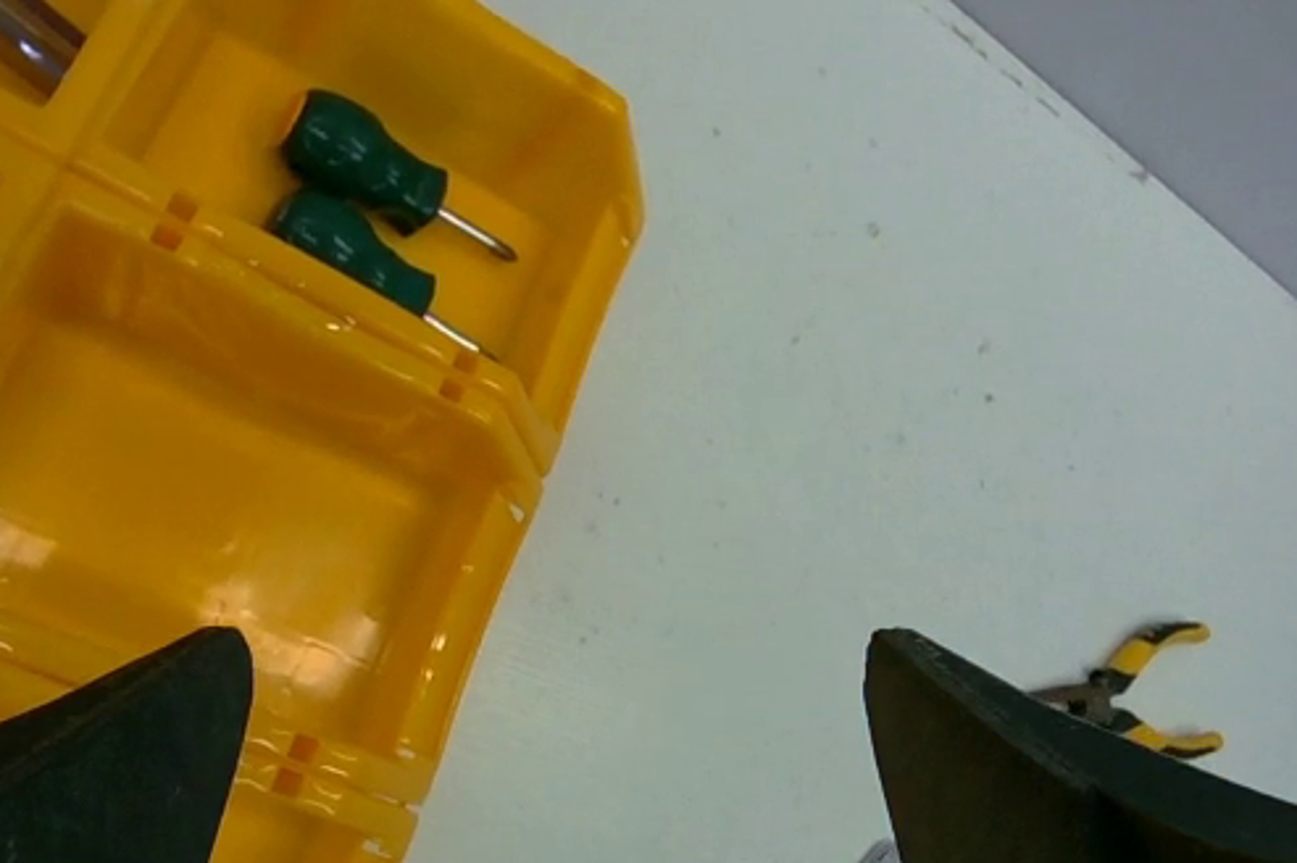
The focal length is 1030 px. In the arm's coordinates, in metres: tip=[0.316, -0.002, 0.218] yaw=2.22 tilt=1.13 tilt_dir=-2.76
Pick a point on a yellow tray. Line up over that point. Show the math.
Yellow tray: at (140, 427)
Going straight down, the gripper lands at: (256, 686)
Error right in the image ≈ -0.041 m
Error up in the image ≈ 0.084 m
Image right, in the arm's axes = (cos(yaw), sin(yaw)) = (cos(2.22), sin(2.22)) = (-0.605, 0.797)
Image up, in the arm's axes = (-sin(yaw), cos(yaw)) = (-0.797, -0.605)
Move = error right × image right + error up × image up = -0.041 × (-0.605, 0.797) + 0.084 × (-0.797, -0.605) = (-0.042, -0.083) m
Goal = tip + move = (0.316, -0.002) + (-0.042, -0.083) = (0.274, -0.085) m
Distance to move = √((-0.042)² + (-0.083)²) = 0.093 m
Lined up already (within 0.02 m)? 0.093 ≥ 0.02, so no
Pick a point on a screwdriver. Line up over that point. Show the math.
Screwdriver: at (338, 146)
Going straight down, the gripper lands at: (256, 686)
Error right in the image ≈ 0.011 m
Error up in the image ≈ 0.179 m
Image right, in the arm's axes = (cos(yaw), sin(yaw)) = (cos(2.22), sin(2.22)) = (-0.605, 0.797)
Image up, in the arm's axes = (-sin(yaw), cos(yaw)) = (-0.797, -0.605)
Move = error right × image right + error up × image up = 0.011 × (-0.605, 0.797) + 0.179 × (-0.797, -0.605) = (-0.149, -0.100) m
Goal = tip + move = (0.316, -0.002) + (-0.149, -0.100) = (0.167, -0.102) m
Distance to move = √((-0.149)² + (-0.100)²) = 0.179 m
Lined up already (within 0.02 m)? 0.179 ≥ 0.02, so no
